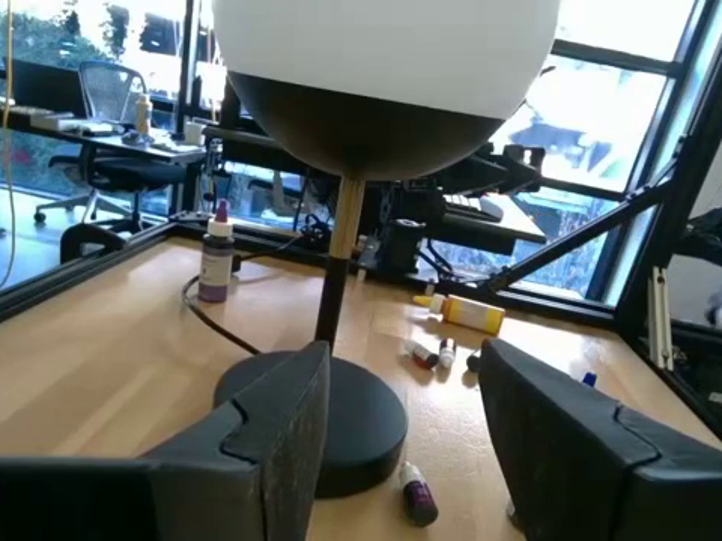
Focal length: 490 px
Checking: how far is the surface at x=664, y=353 from my camera right now? In cm, please. No need to be exact.
67 centimeters
Straight-line distance, the surface at x=582, y=374 to the surface at x=187, y=48? In cm, please. No need to be exact.
318 centimeters
Is the surface at x=128, y=373 nearer to the camera than the surface at x=187, y=48, or the other way round?
The surface at x=128, y=373
How far is the surface at x=664, y=353 to the surface at x=128, y=373? In cm, please. No need to be exact.
66 centimeters
quick check: the surface at x=426, y=463 or the surface at x=709, y=87 closer to cam?
The surface at x=426, y=463
What's farther from the viewpoint: the surface at x=582, y=374 or the surface at x=602, y=260?
The surface at x=602, y=260
